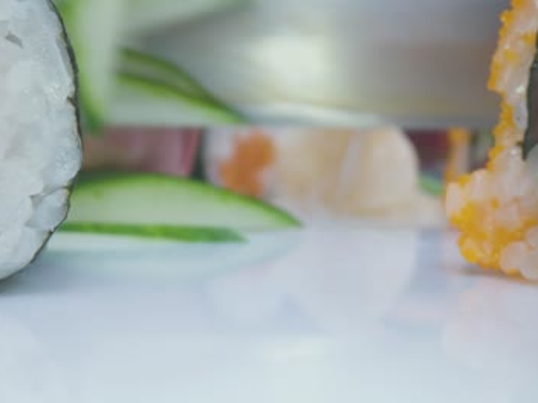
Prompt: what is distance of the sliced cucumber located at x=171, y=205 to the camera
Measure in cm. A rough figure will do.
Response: 22 centimetres.

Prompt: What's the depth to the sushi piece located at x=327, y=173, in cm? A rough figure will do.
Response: I'd say 26 centimetres.

